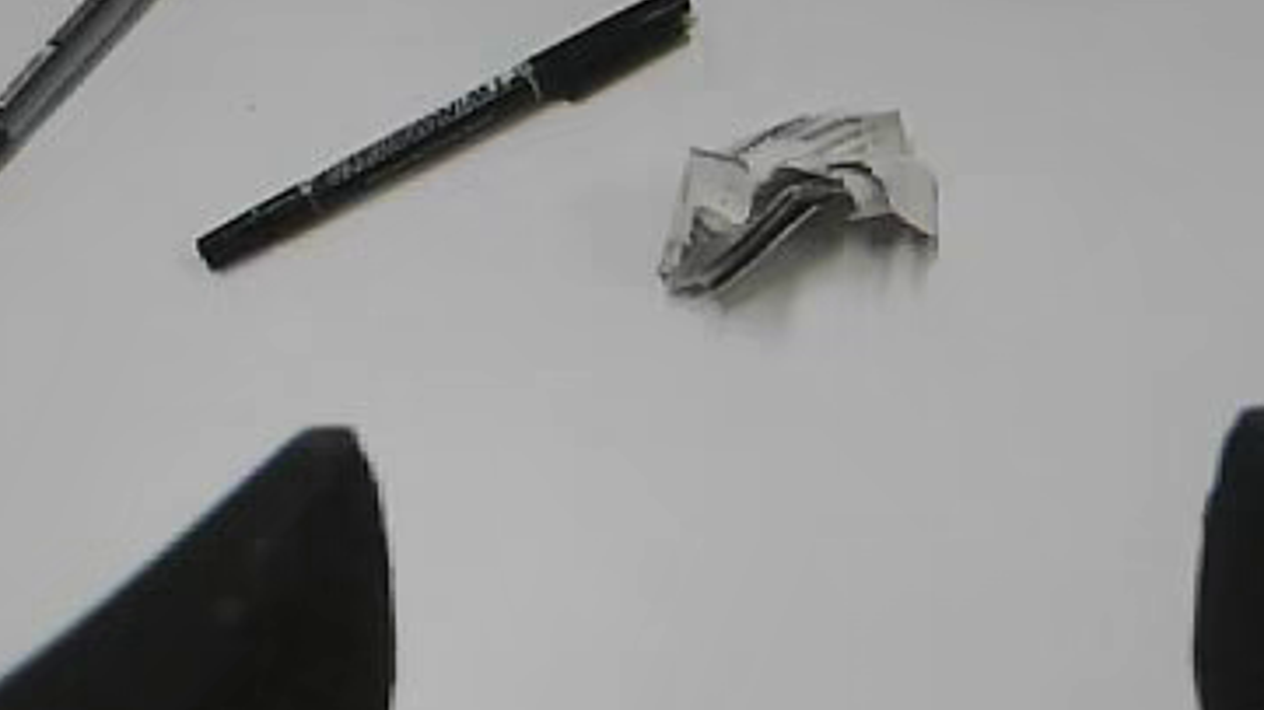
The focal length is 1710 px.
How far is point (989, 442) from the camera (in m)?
0.39
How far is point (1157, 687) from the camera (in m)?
0.35
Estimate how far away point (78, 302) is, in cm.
40.3
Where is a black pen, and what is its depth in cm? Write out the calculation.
Position in the image: (624, 40)
Endpoints: (203, 261), (688, 9)
Size in the image = sqrt((688 - 203)^2 + (261 - 9)^2) = 547 px
Physical size ≈ 13.6 cm
Distance from the camera = focal length * physical size / size in the image = 1710 * 13.6 / 547 = 42.5 cm
